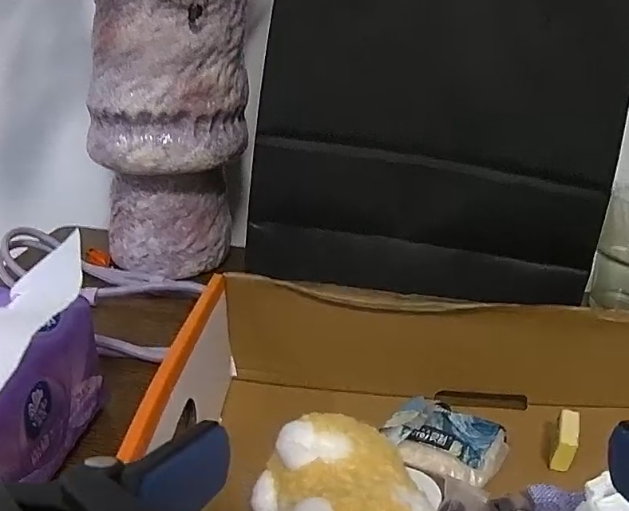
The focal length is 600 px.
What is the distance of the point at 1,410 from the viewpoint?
22.3cm

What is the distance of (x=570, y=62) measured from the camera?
353 mm

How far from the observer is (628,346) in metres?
0.326

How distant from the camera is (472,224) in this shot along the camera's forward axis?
40.9 cm

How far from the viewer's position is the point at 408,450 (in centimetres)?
29.1

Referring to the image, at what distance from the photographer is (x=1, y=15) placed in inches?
21.35

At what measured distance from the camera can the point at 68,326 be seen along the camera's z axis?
28.6 cm

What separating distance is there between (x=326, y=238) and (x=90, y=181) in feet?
0.979

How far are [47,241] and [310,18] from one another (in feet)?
0.957

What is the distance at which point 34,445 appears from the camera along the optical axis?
0.251m

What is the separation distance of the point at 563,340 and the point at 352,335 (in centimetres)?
12.5

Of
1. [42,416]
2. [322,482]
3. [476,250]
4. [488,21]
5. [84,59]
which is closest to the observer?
[322,482]

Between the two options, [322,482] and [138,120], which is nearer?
[322,482]

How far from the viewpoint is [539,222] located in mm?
396

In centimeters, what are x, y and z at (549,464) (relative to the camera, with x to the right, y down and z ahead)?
(12.7, 11.6, 29.6)

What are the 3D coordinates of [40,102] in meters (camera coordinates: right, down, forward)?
(-0.294, -0.160, 0.570)

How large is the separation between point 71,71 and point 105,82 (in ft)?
0.566

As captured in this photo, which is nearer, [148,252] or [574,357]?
[574,357]

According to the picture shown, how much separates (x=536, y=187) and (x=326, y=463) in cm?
26.7

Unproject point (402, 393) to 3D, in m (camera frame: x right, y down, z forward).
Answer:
(0.053, 0.084, 0.355)

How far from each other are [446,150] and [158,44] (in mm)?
217

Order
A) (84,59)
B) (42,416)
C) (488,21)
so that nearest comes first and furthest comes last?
(42,416)
(488,21)
(84,59)

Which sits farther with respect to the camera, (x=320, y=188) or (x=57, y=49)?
(x=57, y=49)
